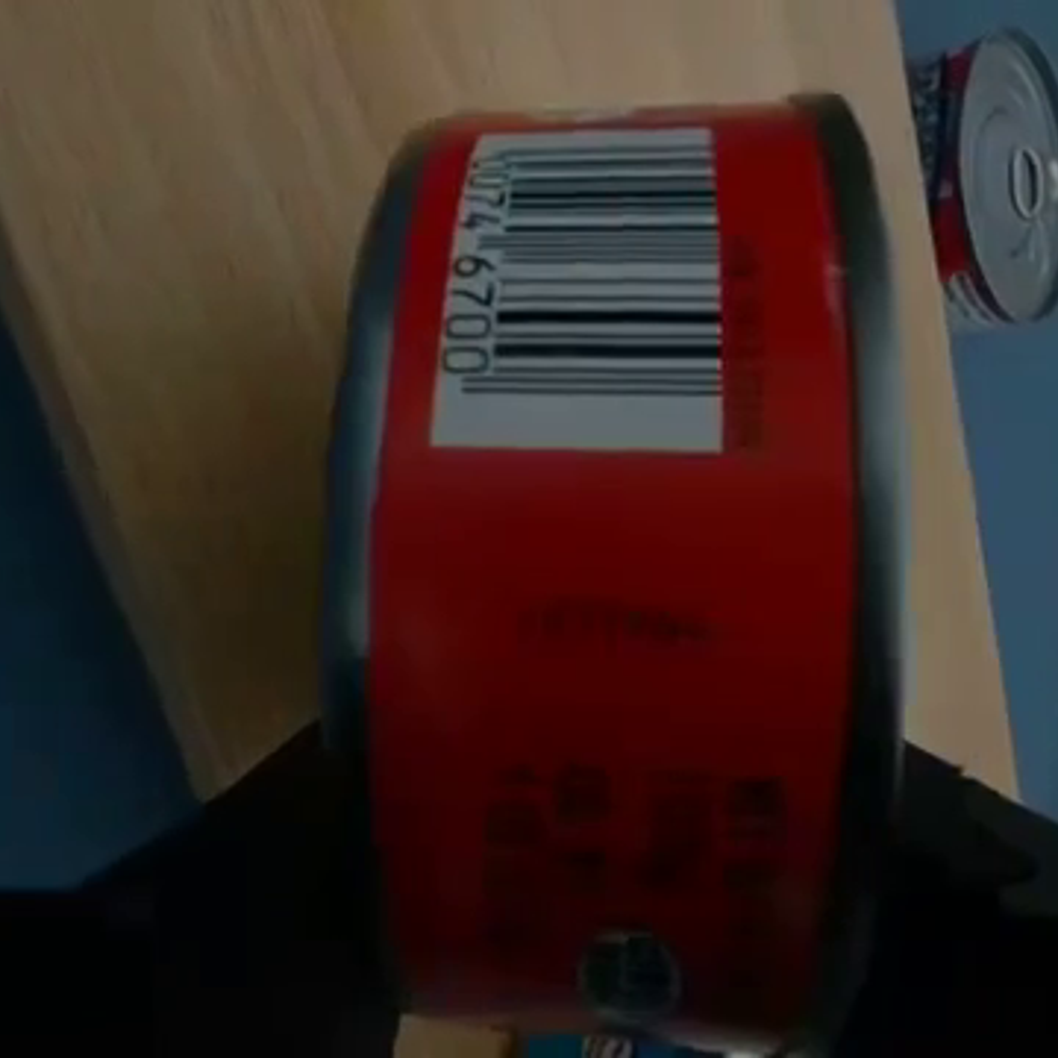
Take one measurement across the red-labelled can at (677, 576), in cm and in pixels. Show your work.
Real span ≈ 3.8 cm
Opposite edges: (327, 576), (897, 576)
Apparent span = 897 - 327 = 570 px
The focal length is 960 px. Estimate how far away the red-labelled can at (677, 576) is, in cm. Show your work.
Distance from the camera = focal length × real span / apparent span = 960 × 3.8 / 570 = 6.4 cm
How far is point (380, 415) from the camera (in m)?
0.068
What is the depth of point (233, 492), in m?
0.107
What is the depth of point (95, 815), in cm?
14.3
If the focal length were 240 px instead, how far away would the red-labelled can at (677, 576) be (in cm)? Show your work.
Distance from the camera = focal length × real span / apparent span = 240 × 3.8 / 570 = 1.6 cm
